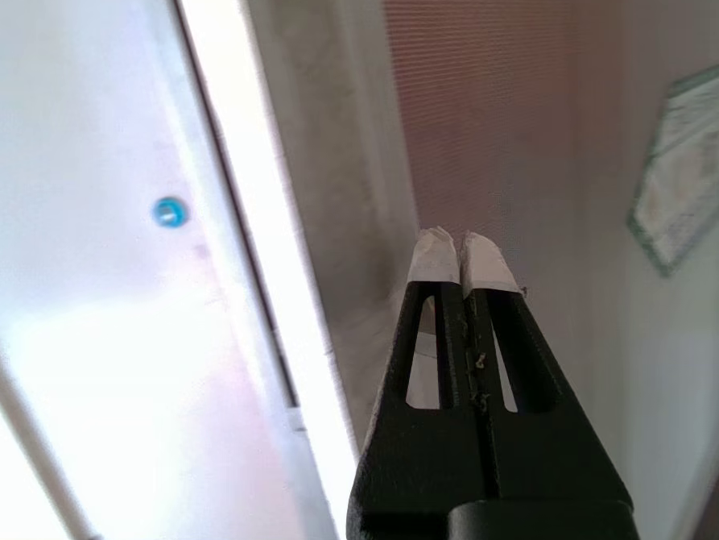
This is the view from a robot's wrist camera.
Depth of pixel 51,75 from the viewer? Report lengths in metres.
Around 0.843 metres
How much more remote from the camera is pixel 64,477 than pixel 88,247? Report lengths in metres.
Around 0.257 metres
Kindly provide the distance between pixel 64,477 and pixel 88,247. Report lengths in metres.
Around 0.583 metres
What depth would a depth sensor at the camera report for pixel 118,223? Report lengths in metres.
Around 0.931 metres
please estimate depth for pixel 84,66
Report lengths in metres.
Around 0.829 metres
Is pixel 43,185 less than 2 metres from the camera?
Yes
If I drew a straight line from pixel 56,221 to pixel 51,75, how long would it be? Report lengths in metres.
Around 0.242 metres
